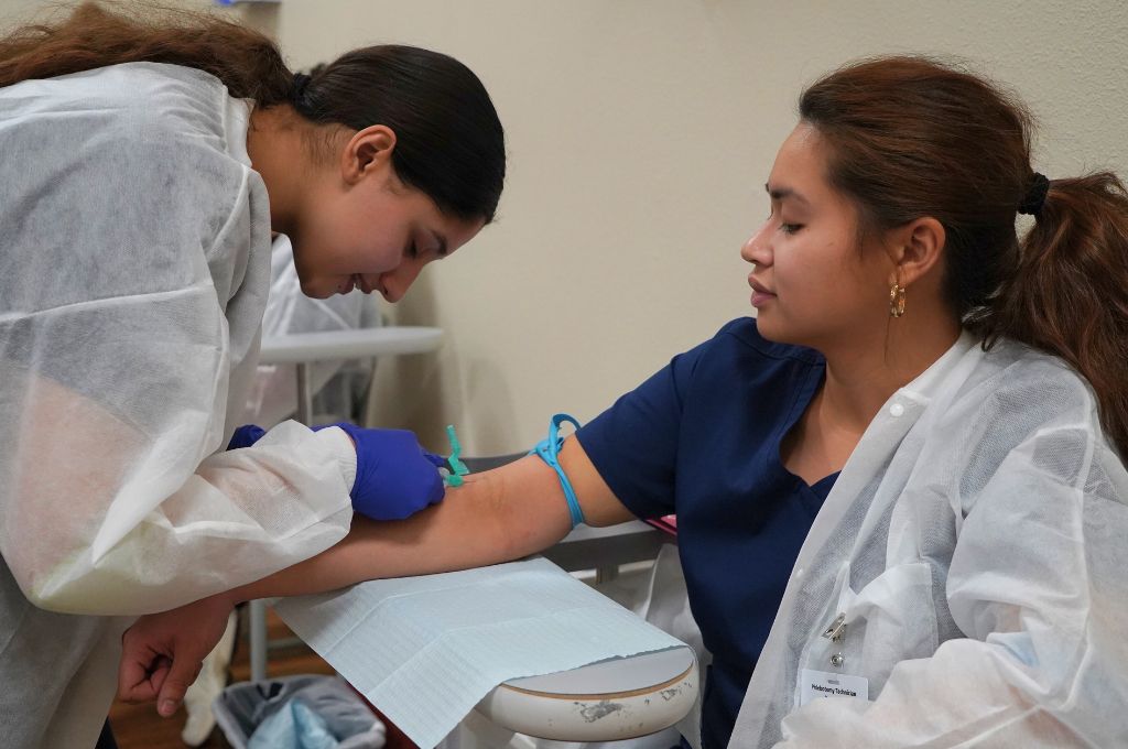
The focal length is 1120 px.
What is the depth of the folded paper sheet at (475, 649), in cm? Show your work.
Edges: (273, 603), (683, 644)
True span ~ 37.8 cm
Apparent span = sqrt((683 - 273)**2 + (644 - 603)**2) = 412 px
Depth = focal length * true span / apparent span = 1120 * 37.8 / 412 = 102.8 cm
